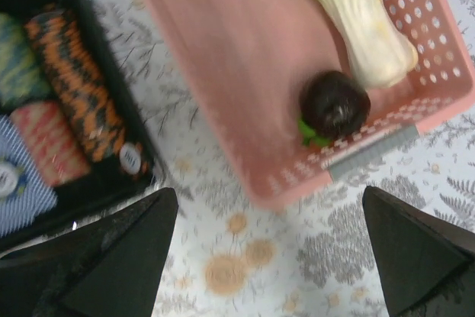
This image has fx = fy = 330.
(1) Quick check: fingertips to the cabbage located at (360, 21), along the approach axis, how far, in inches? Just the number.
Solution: 7.2
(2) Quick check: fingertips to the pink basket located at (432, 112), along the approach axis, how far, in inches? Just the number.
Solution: 4.5
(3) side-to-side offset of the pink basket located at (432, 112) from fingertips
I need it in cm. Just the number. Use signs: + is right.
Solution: 13.2
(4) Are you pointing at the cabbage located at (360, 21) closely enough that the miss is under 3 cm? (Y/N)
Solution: N
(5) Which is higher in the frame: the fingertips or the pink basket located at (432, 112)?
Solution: the pink basket located at (432, 112)
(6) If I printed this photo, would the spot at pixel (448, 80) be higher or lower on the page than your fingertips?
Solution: higher
